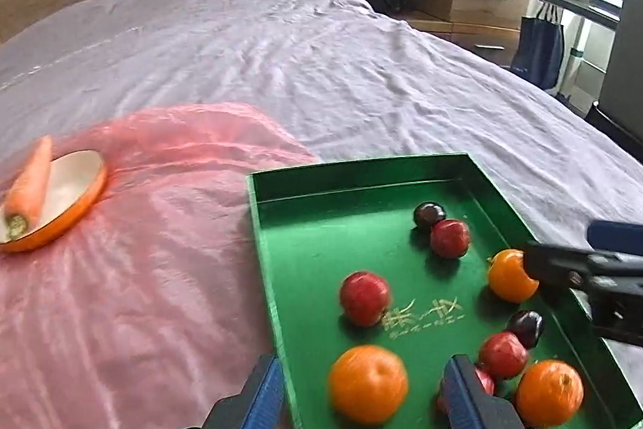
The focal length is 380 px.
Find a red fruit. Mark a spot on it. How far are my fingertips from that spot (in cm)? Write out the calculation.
Where the fingertips would meet: pixel (358, 365), depth ~ 13.1 cm
Red fruit: pixel (366, 298), depth ~ 24.6 cm
Forward = object depth - fingertip depth = 24.6 - 13.1 = 11.5 cm
Right of the fingertips ~ 0.5 cm
Down from the fingertips ~ -1.3 cm
Distance = sqrt(forward**2 + right**2 + down**2) = sqrt(11.5**2 + 0.5**2 + (-1.3)**2) = 11.6 cm
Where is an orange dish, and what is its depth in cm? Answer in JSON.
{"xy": [78, 177], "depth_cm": 36.0}
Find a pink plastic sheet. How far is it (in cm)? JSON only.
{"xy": [106, 341], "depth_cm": 22.7}
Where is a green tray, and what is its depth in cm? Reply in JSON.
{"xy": [325, 222], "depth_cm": 33.0}
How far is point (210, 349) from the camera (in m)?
0.23
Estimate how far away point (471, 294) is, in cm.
28.8
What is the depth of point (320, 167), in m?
0.34
